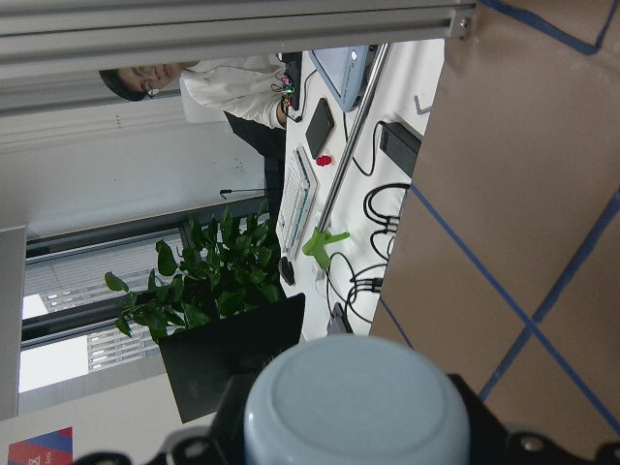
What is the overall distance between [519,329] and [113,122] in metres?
3.28

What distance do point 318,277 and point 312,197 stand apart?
0.24m

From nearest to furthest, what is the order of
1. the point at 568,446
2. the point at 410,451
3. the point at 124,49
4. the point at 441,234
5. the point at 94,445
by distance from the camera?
the point at 410,451 → the point at 124,49 → the point at 568,446 → the point at 441,234 → the point at 94,445

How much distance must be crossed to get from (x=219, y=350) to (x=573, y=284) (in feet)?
2.47

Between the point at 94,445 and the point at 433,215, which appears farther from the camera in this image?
the point at 94,445

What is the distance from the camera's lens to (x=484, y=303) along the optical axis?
516 mm

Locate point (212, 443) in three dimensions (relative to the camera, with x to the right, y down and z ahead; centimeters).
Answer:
(-2.5, 5.3, 11.0)

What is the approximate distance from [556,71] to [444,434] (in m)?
0.35

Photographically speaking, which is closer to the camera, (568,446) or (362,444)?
(362,444)

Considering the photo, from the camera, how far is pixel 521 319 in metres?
0.47

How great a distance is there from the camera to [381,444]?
0.11 m

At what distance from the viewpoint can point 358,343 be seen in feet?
0.46

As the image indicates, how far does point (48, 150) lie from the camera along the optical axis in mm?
3143

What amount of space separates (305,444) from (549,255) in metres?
0.38

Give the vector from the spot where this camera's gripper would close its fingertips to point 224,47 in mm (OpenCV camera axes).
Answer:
(-84, -207, 201)

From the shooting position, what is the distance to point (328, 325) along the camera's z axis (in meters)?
1.25

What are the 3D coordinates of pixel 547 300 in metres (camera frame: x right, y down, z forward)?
(0.222, 0.068, 0.428)

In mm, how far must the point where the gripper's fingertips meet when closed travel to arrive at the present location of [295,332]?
909

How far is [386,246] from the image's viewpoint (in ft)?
2.56

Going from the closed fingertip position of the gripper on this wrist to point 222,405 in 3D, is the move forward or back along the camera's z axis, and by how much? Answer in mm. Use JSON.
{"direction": "back", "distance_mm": 29}

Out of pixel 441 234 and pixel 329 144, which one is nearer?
pixel 441 234

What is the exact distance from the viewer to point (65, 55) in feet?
1.07

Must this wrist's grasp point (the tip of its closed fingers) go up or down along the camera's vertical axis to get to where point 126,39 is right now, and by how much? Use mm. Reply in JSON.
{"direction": "up", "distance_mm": 201}

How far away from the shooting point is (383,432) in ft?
0.36

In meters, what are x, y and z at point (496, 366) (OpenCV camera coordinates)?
(0.211, 0.160, 0.521)

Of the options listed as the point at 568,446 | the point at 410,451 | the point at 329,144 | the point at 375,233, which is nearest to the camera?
the point at 410,451

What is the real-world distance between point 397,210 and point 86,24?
540 mm
